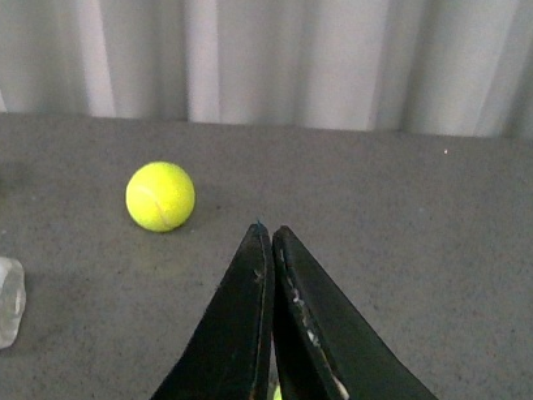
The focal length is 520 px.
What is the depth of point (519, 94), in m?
0.70
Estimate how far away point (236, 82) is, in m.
0.69
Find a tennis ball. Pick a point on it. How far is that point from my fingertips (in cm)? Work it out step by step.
Where the fingertips would meet: at (256, 240), depth ≈ 10.0 cm
Tennis ball: at (160, 189), depth ≈ 49.9 cm
Ahead = object depth − fingertip depth = 49.9 − 10.0 = 39.9 cm
Right of the fingertips ≈ -6.0 cm
Down from the fingertips ≈ 4.1 cm
Total distance = √(ahead² + right² + down²) = √(39.9² + (-6.0)² + 4.1²) = 40.6 cm
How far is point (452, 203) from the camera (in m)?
0.57
